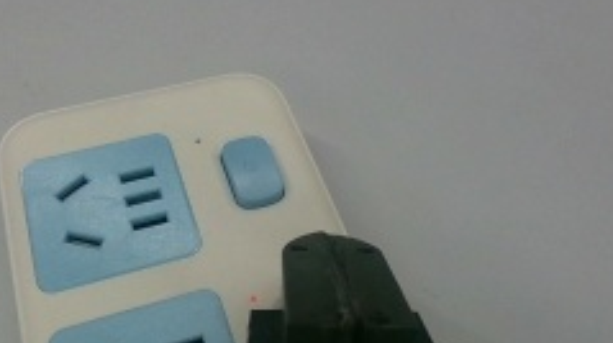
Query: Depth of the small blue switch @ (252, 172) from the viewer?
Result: About 0.127 meters.
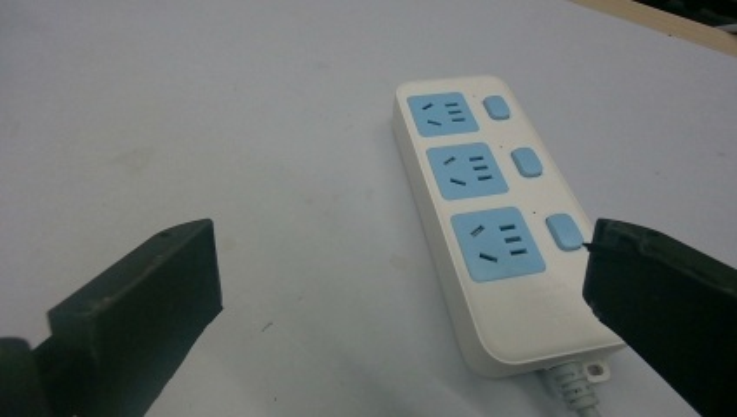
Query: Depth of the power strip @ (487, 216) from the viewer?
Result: About 0.175 meters.
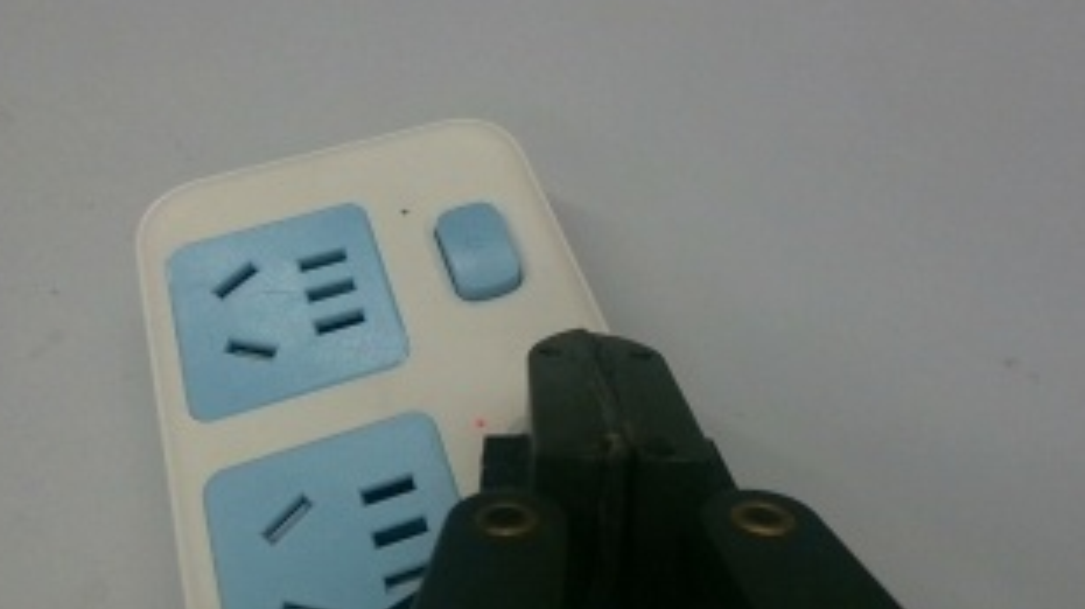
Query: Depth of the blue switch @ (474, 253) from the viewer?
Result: About 0.127 meters.
